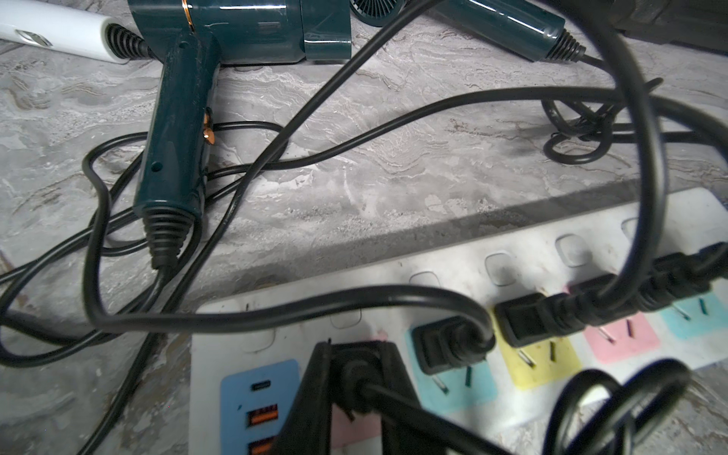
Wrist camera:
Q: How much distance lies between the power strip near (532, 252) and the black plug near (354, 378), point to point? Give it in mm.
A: About 102 millimetres apart.
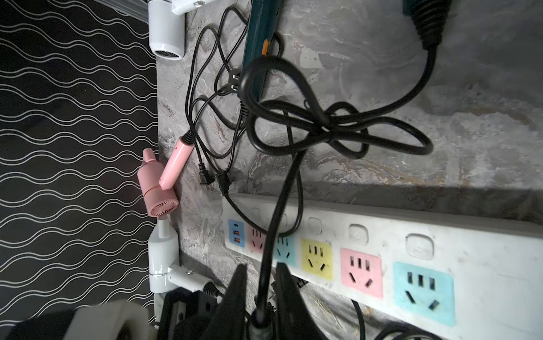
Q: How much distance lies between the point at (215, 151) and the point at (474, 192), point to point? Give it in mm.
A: About 327 millimetres apart.
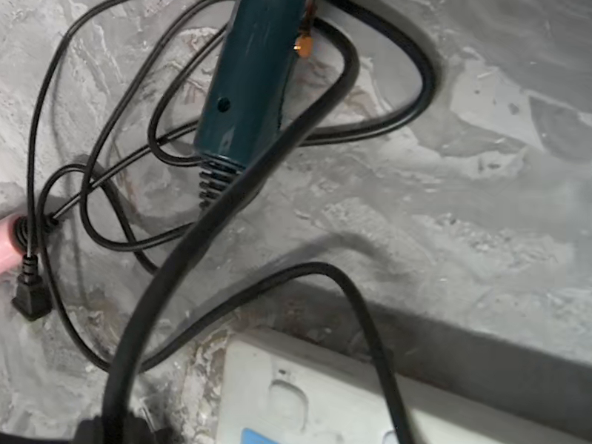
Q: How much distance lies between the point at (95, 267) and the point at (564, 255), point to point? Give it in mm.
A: About 225 millimetres apart.
